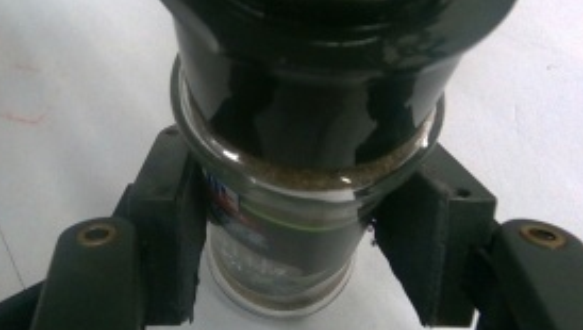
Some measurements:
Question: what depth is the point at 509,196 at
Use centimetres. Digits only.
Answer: 15.4

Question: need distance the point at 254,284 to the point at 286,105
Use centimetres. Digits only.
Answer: 5.7

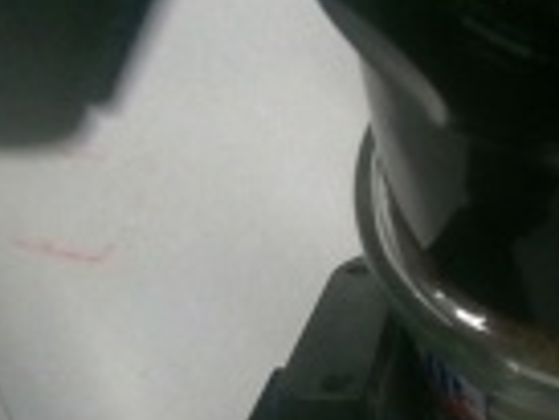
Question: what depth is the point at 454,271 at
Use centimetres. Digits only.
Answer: 5.6

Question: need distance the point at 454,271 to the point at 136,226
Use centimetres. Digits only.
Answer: 12.8

